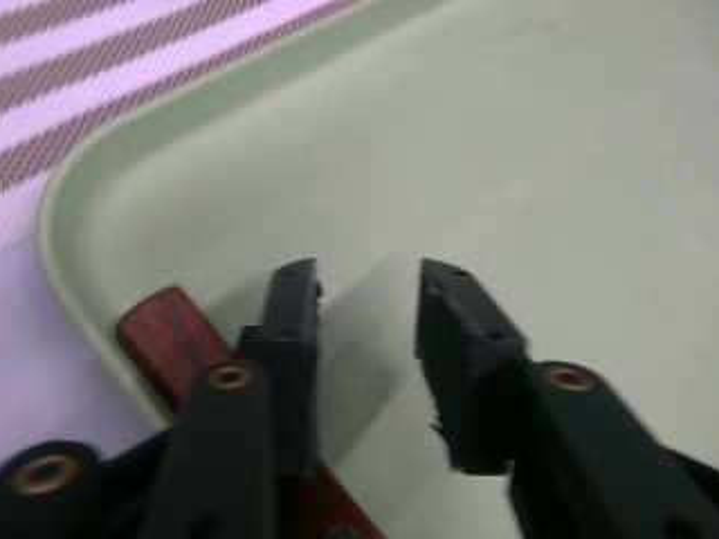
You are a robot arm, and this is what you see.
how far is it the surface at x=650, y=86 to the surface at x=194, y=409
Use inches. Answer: 8.2in.
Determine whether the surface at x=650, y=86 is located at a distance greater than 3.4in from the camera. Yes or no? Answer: Yes.
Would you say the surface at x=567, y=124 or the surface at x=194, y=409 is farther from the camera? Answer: The surface at x=567, y=124.
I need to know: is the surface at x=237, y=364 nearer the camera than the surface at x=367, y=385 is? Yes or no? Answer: Yes.
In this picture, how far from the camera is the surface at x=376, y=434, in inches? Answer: 4.3in.
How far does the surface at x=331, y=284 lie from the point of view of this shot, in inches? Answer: 4.8in.
